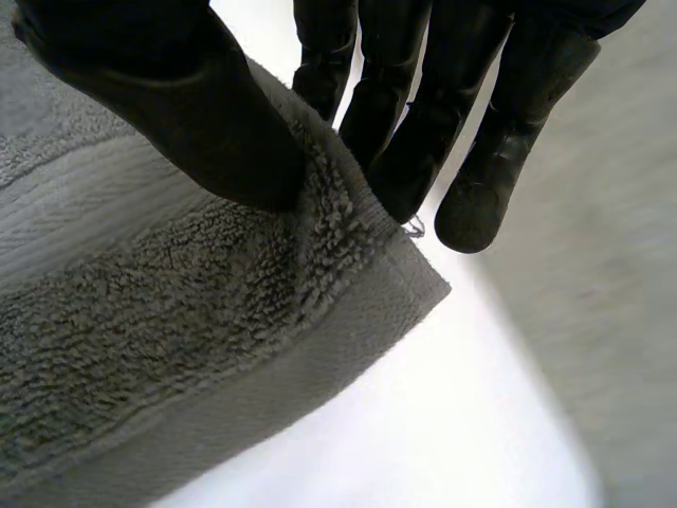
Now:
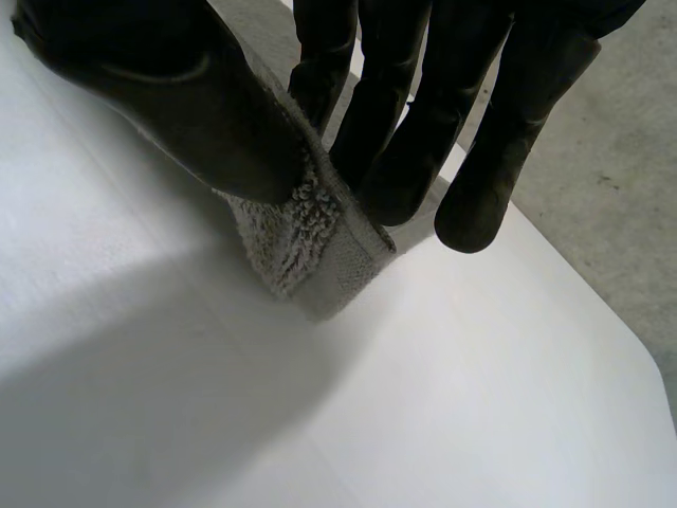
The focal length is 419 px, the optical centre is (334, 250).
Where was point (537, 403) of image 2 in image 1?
out of view
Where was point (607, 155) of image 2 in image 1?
[596, 272]
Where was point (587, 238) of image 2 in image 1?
[560, 349]
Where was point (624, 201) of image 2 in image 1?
[604, 323]
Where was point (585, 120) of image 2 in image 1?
[581, 230]
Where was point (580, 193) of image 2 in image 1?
[561, 302]
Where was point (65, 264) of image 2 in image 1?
out of view
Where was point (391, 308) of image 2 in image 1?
[264, 447]
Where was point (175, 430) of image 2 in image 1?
out of view
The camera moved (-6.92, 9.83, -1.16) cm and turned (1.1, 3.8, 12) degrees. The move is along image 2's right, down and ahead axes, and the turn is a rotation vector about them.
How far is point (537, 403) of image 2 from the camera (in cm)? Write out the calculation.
In image 1: out of view, so can't triangulate
Estimated depth: about 30.1 cm
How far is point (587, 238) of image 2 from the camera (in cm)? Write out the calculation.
In image 1: (560, 349)
Lens distortion: small
Corrected for the turn = (560, 349) rotated by (-1.1, -3.8, -12) degrees = (542, 309)
Shift in y = 309 - 238 = 71 px
Pixels from centre = 309 - 250 = 59 px
Depth = (focal length * move down - pixels from centre * move ahead) / shift = (419 * 9.83 - 59 * (-1.16)) / 71 = (4118.77 - (-68.44)) / 71 = 4187.21 / 71 = 59.0 cm
